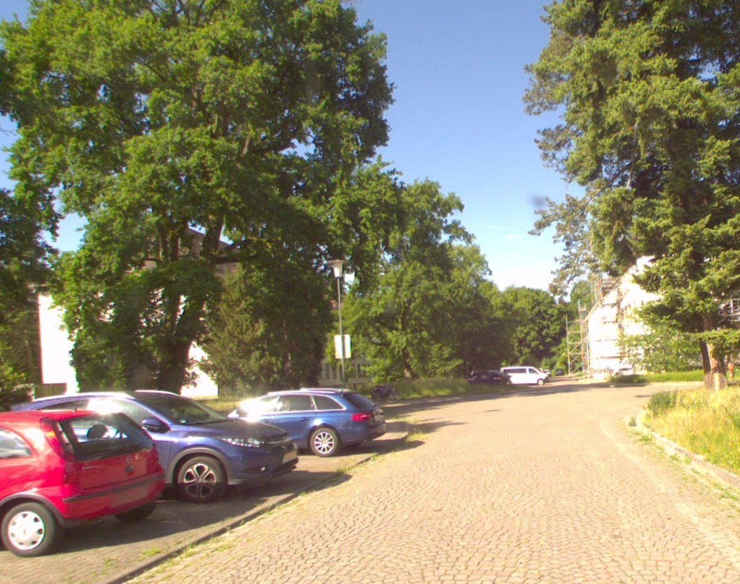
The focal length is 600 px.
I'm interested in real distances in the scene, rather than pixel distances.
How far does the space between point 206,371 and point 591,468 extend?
45259mm

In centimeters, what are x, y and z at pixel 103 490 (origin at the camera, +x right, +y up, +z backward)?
(-269, -211, -710)

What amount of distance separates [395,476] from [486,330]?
67.6 metres

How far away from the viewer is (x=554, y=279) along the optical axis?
2450 centimetres

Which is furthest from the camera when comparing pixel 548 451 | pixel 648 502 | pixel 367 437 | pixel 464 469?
pixel 367 437

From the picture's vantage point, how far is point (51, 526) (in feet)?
22.5

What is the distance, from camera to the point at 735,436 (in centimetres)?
876

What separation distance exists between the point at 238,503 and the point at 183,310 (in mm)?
20230

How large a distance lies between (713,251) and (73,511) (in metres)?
17.6

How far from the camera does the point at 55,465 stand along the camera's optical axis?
6.89 m

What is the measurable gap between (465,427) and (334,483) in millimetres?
8472

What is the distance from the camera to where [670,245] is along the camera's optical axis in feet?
61.1

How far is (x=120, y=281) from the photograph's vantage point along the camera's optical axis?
3590cm

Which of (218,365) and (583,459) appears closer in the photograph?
(583,459)

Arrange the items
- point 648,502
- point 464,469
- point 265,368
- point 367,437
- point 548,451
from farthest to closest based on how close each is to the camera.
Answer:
point 265,368
point 367,437
point 548,451
point 464,469
point 648,502

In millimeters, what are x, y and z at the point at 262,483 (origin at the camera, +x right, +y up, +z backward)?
(-1455, -2729, -9087)

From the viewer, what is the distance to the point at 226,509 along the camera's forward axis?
28.7ft

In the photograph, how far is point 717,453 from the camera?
8027 mm

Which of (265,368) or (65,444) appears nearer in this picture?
(65,444)

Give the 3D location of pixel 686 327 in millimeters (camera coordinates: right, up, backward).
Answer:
(11230, -1089, -19519)

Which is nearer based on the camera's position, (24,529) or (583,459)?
(24,529)

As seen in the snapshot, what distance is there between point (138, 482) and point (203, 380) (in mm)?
55568

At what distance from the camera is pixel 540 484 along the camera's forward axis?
7678mm
